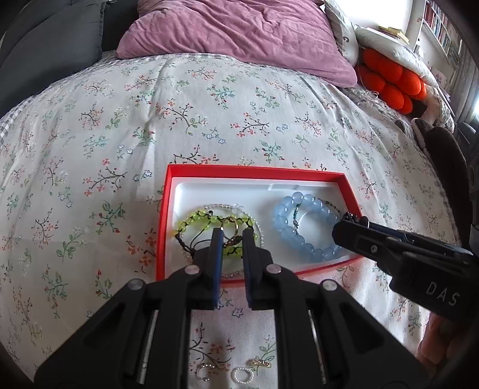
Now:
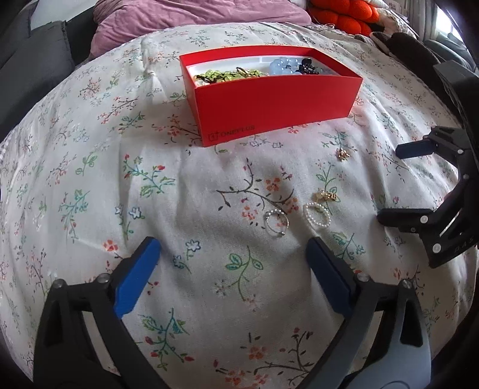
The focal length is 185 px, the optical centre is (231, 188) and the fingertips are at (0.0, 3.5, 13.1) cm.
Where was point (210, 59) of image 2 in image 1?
[207, 175]
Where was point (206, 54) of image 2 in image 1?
[203, 168]
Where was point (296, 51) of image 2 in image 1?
[320, 176]
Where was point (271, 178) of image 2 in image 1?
[216, 344]
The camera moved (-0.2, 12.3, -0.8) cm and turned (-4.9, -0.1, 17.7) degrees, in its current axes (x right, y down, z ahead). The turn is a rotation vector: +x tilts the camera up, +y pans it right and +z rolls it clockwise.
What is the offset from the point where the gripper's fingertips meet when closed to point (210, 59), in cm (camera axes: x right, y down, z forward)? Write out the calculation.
In image 1: (207, 175)
Lens distortion: too large to triangulate
Depth by eye ≈ 16.5 cm
Right of the camera ≈ -2.3 cm
Down from the camera ≈ -14.0 cm
Offset = (right, down, depth) − fingertips = (-2.3, -14.0, 16.5) − (0.0, 3.5, 13.1) = (-2.3, -17.5, 3.4) cm
Would the fingertips close on that exact spot? no
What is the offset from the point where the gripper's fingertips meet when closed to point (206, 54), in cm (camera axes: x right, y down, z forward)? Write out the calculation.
In image 1: (203, 168)
Lens distortion: too large to triangulate
Depth by eye ≈ 15.9 cm
Right of the camera ≈ -2.7 cm
Down from the camera ≈ -14.3 cm
Offset = (right, down, depth) − fingertips = (-2.7, -14.3, 15.9) − (0.0, 3.5, 13.1) = (-2.7, -17.8, 2.8) cm
Would the fingertips close on that exact spot? no
